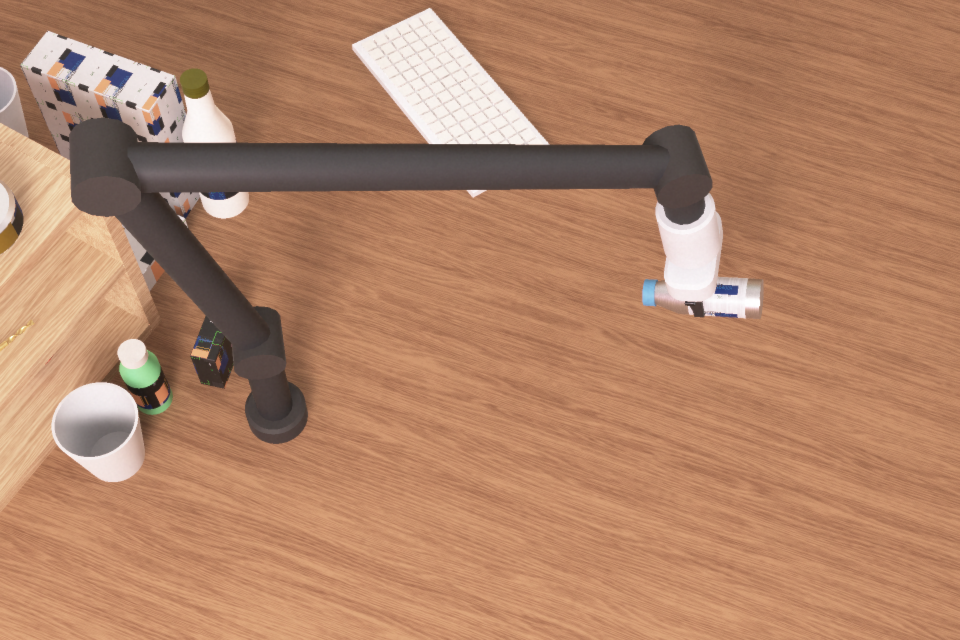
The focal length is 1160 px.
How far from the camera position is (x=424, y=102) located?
157.2 centimetres

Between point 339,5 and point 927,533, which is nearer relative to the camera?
point 927,533

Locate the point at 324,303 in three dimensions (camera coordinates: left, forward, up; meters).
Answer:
(0.191, 1.429, 0.020)

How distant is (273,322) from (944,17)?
1119 mm

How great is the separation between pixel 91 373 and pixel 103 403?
0.082 metres

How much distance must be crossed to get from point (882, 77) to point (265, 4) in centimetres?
88.1

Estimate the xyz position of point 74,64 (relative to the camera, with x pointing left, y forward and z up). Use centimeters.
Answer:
(46.1, 132.5, 29.1)

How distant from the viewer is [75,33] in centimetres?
162.9

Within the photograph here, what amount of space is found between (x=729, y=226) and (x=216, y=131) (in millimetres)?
654

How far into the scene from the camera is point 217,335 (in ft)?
4.333

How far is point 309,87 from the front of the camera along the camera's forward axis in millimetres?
1596

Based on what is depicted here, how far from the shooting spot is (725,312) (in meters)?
1.272

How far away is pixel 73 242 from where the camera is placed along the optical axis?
128.0 cm

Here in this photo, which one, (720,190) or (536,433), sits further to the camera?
(720,190)

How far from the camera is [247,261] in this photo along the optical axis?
4.774 feet

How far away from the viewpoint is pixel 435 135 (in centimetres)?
154.5

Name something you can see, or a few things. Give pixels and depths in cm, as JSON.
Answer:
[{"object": "cup", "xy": [100, 430], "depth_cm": 131.9}]

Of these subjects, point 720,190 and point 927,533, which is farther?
point 720,190
